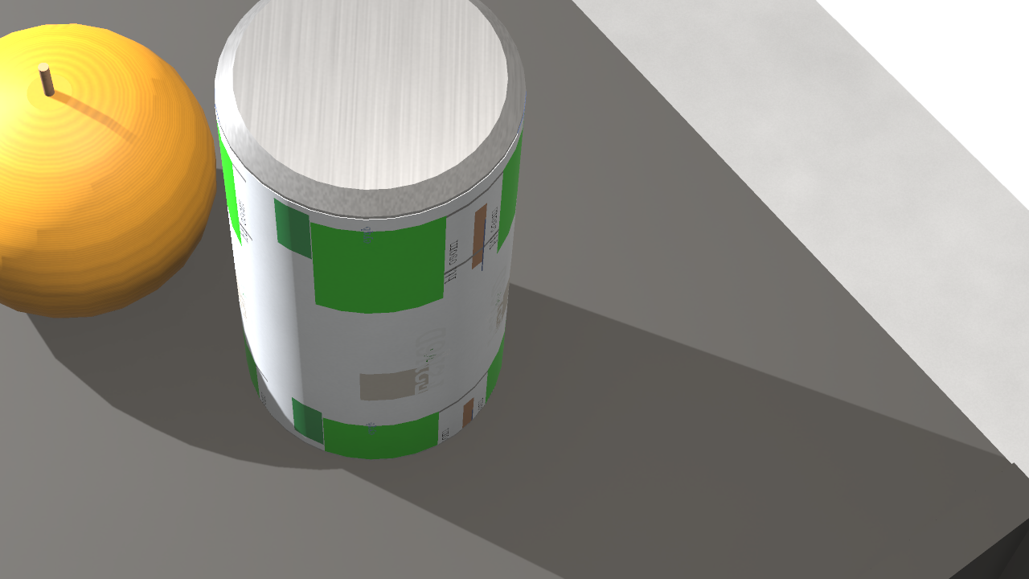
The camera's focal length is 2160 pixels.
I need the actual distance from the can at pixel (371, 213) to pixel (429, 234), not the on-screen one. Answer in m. 0.016
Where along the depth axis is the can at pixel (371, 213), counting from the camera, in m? 0.441
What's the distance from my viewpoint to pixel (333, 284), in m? 0.466
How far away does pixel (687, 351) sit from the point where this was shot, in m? 0.564
